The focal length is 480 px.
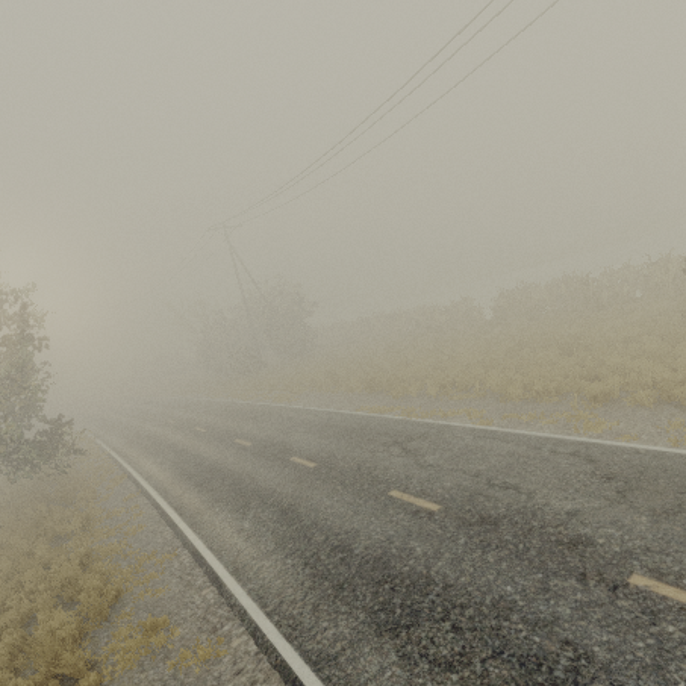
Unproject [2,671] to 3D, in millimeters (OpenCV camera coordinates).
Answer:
(-6225, 6016, 8088)

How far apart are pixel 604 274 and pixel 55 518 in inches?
1013

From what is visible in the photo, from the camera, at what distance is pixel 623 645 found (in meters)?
4.79

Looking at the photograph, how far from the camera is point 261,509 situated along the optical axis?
11220 millimetres

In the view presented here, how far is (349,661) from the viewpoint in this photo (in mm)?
5753

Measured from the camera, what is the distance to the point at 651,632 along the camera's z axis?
4.86m

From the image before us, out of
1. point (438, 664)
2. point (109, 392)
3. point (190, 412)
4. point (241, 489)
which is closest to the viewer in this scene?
point (438, 664)

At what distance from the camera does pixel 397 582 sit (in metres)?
6.96

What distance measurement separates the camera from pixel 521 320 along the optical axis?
79.4 ft

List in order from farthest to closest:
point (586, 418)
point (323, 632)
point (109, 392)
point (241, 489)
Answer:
point (109, 392)
point (241, 489)
point (586, 418)
point (323, 632)

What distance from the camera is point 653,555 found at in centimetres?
597

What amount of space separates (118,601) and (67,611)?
0.95m

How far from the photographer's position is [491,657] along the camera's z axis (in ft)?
16.8

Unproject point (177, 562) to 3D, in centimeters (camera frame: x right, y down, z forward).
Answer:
(-369, 494, 1026)

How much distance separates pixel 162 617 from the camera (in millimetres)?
7907

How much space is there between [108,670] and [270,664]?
3006 millimetres

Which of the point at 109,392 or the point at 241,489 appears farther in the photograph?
the point at 109,392

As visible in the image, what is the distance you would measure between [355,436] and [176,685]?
8.79m

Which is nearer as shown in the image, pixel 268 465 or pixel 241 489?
pixel 241 489

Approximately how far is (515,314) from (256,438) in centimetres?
1603

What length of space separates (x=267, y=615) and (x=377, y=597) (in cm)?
186

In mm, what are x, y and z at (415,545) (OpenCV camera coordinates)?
(1201, 3400, 7729)
